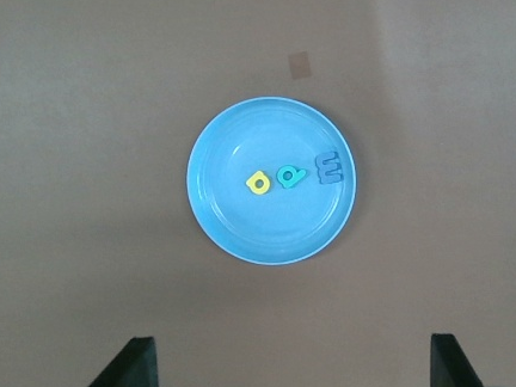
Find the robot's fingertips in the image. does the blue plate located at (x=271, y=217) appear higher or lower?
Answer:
The blue plate located at (x=271, y=217) is higher in the image.
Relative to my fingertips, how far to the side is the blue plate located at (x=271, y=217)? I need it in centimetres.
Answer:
The lateral move that lines the hand up with the blue plate located at (x=271, y=217) is 5.5 centimetres to the left.
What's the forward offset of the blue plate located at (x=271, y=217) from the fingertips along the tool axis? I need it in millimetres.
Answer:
Moving straight along its axis, the tool tip reaches the level of the blue plate located at (x=271, y=217) after 398 millimetres.
